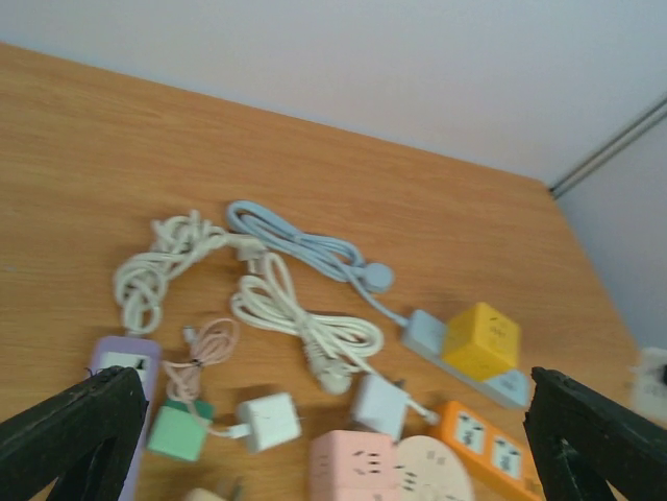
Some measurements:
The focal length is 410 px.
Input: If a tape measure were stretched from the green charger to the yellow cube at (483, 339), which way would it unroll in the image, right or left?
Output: Right.
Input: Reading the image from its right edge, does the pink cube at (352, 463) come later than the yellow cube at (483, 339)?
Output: Yes.
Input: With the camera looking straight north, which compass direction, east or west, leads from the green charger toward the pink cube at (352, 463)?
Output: East.
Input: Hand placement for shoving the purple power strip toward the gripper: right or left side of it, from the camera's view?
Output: Left.
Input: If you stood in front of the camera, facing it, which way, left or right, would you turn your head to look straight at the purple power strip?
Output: Right.
